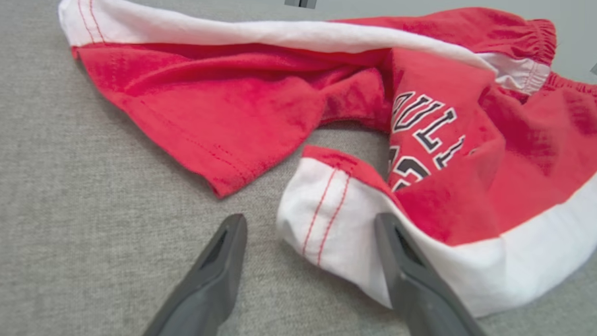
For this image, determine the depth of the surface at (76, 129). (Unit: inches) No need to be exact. 5in.
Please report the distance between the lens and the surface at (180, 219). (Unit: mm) 116mm.
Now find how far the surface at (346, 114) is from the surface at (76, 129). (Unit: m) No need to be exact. 0.12m.
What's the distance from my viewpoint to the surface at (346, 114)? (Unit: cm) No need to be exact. 17cm.
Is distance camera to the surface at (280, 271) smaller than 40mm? No.
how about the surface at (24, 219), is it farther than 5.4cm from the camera Yes.
